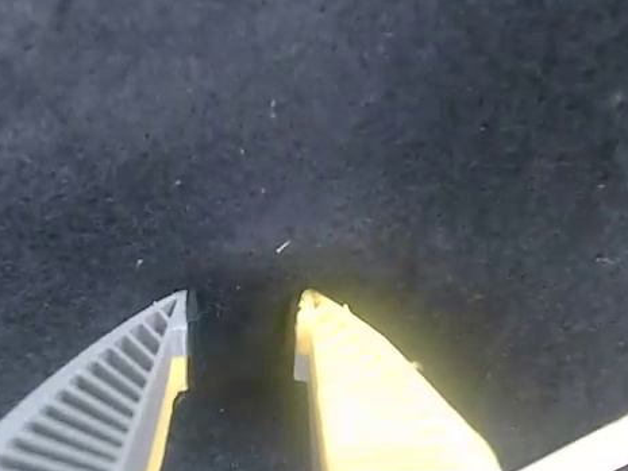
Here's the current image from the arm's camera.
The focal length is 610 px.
How far into the scene is the point at (150,87), counting from the camera (cm)? Leave out the unit. -> 10.7
Camera-to-point at (46,246) range (cm)? Leave out the unit. -> 11.7
Along the viewing direction, how far away is the point at (26,35) (cm)? Leave out the unit. -> 9.9
I need to know which of the point at (26,419) and the point at (169,95) is farther from the camera. -> point at (169,95)
